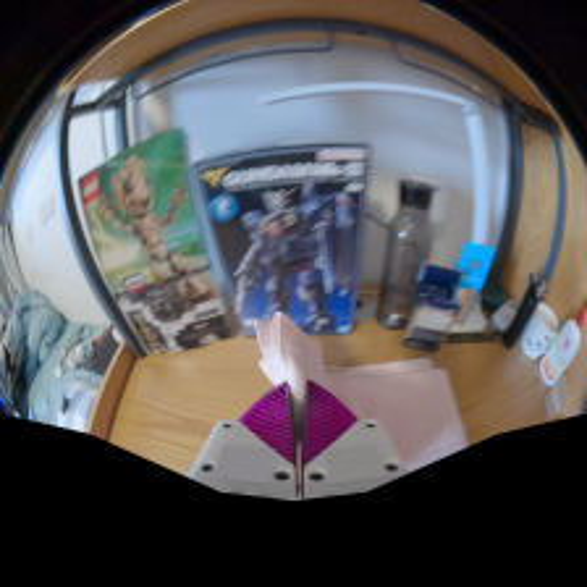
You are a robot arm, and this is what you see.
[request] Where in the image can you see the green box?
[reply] (x=153, y=242)
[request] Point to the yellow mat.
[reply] I don't see the yellow mat anywhere in the frame.
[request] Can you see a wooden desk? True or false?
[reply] True
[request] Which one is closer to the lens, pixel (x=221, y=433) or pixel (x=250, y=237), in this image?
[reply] Pretty sure it's pixel (x=221, y=433).
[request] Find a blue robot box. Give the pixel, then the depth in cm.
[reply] (x=297, y=231), 26.8 cm
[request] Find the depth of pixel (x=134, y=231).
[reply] About 26.5 cm.
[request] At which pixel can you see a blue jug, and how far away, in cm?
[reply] I can't see the blue jug here.
